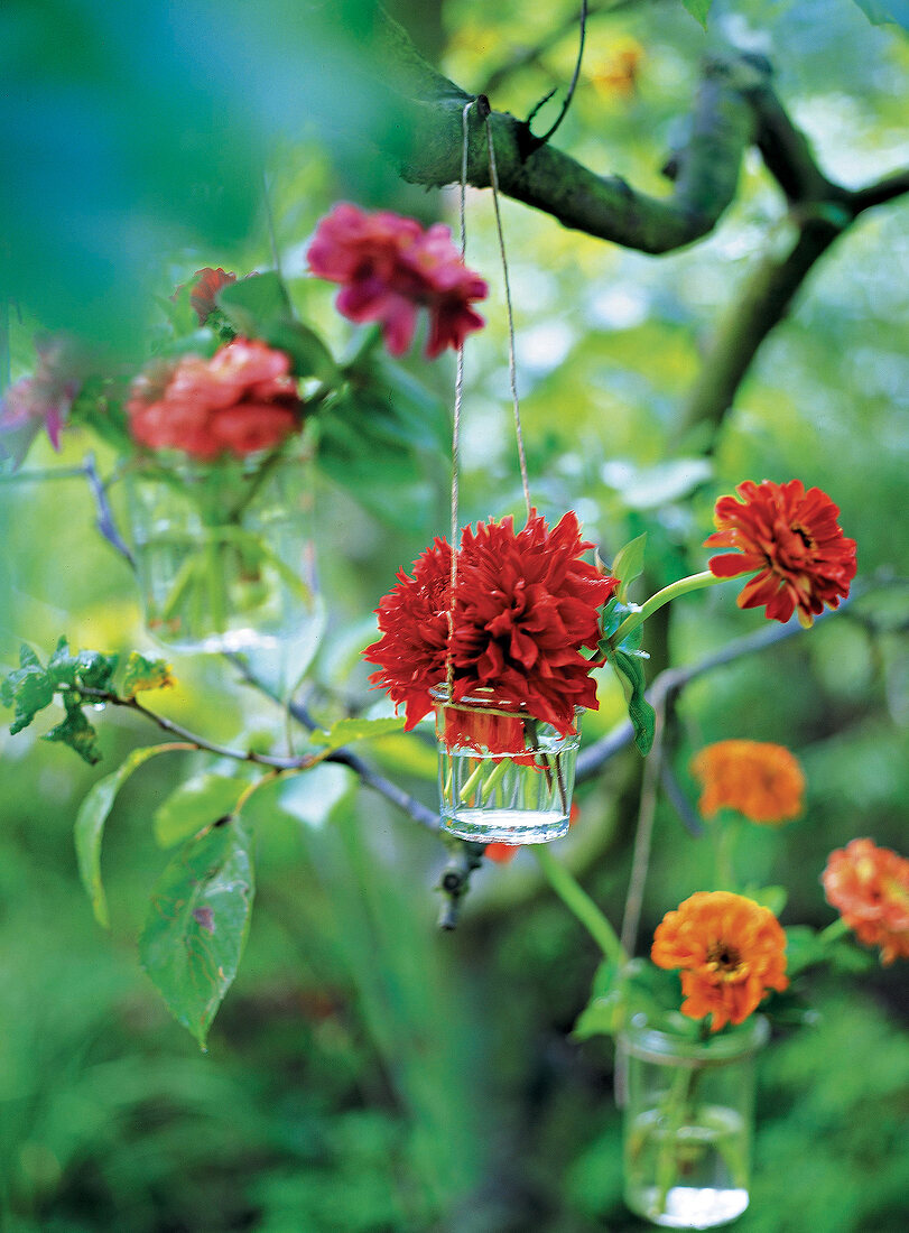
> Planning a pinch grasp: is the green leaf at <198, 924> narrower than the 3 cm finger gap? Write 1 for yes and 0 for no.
0
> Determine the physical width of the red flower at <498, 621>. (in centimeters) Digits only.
9.9
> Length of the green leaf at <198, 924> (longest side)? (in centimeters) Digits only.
9.5
